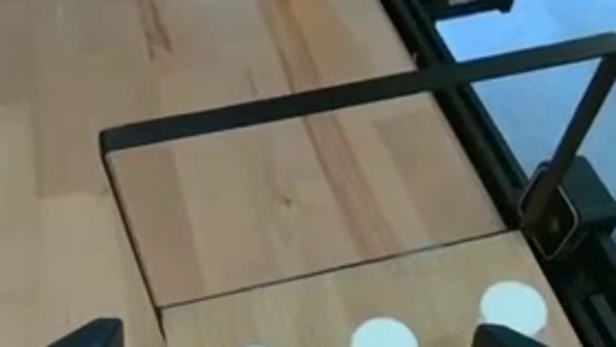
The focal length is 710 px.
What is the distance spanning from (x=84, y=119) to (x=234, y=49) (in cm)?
12.9

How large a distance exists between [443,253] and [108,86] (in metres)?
0.288

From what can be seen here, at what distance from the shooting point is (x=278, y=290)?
370 millimetres

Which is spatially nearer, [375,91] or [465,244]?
[375,91]

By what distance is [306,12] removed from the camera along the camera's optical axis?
0.593 meters

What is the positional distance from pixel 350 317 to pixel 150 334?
0.401 feet

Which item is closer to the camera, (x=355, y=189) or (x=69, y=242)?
(x=69, y=242)

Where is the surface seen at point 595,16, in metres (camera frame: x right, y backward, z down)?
(0.729, -1.949, -0.398)

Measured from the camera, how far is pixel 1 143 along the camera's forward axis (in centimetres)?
49.3

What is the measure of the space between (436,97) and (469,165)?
6.8cm

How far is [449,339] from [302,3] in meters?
0.337

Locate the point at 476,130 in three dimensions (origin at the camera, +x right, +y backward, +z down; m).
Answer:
(0.114, -0.510, -0.028)

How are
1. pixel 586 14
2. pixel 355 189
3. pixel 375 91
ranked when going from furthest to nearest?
pixel 586 14, pixel 355 189, pixel 375 91

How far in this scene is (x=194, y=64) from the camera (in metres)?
0.549

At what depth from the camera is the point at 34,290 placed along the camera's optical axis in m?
0.418

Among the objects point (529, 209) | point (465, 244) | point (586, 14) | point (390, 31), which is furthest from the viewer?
point (586, 14)

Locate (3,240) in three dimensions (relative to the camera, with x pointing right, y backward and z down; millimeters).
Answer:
(-197, -440, 43)

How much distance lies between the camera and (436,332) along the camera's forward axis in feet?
1.170

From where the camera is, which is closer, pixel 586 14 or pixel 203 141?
pixel 203 141

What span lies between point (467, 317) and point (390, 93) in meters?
0.144

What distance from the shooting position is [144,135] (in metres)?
0.257

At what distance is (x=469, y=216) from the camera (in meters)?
0.464

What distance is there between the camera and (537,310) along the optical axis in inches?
11.62
